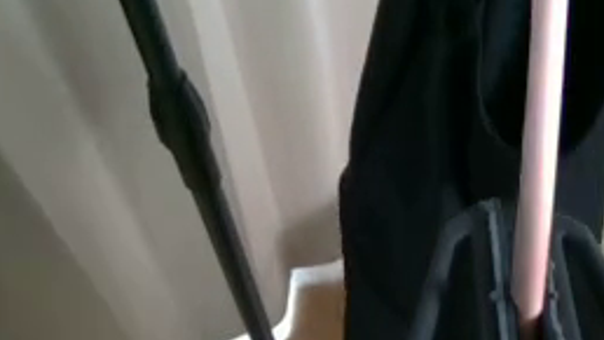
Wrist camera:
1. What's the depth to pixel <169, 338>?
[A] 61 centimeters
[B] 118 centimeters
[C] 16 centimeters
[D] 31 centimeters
[B] 118 centimeters
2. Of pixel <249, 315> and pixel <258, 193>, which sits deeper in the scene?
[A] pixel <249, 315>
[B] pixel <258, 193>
[B] pixel <258, 193>
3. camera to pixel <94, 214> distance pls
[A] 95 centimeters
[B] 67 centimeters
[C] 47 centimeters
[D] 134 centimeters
[A] 95 centimeters
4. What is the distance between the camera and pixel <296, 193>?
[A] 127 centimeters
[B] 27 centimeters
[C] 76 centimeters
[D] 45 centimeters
[A] 127 centimeters
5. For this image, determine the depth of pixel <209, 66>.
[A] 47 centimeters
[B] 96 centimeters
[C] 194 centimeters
[B] 96 centimeters
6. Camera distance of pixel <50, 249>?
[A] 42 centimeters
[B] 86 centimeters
[B] 86 centimeters
